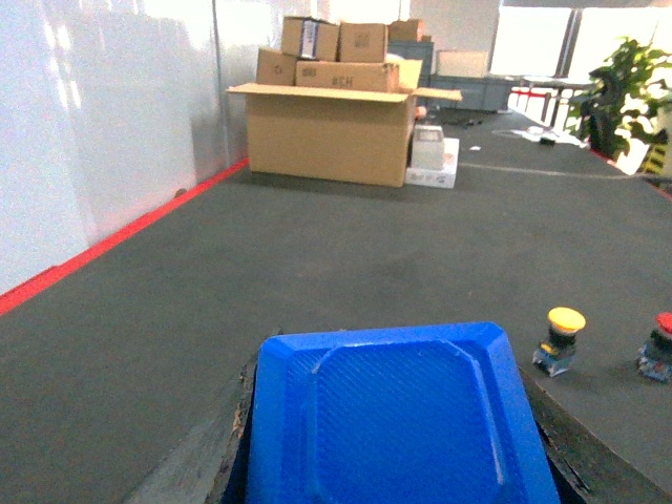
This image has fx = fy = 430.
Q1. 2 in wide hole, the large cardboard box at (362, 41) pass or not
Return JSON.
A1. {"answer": false}

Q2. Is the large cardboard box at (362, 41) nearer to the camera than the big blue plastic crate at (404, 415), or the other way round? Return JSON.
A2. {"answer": "big blue plastic crate"}

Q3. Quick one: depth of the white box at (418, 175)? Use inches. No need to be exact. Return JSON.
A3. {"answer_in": 48}

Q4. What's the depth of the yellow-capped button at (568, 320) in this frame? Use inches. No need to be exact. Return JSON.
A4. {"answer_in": 19}

